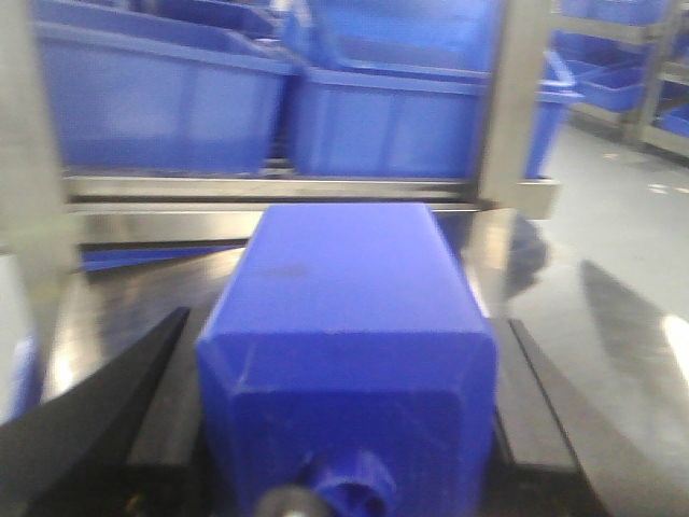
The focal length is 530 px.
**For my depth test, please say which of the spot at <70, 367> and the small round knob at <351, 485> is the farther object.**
the spot at <70, 367>

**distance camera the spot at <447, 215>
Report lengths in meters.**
0.805 m

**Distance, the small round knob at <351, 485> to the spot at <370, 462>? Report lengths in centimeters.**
0.4 cm

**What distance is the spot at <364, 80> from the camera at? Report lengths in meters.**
0.744 m

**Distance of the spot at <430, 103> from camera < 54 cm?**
nope

